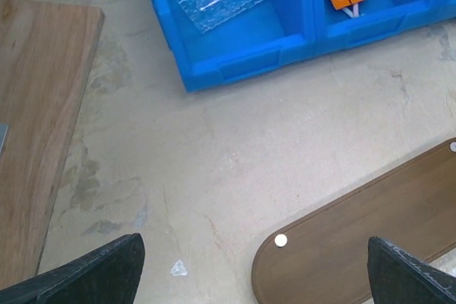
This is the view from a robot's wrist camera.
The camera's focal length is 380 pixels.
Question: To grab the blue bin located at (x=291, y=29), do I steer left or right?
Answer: right

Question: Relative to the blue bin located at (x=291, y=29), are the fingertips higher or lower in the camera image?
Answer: lower

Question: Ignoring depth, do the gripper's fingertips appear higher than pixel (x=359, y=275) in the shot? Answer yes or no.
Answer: yes

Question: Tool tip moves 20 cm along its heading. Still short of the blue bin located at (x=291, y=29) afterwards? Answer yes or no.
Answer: yes

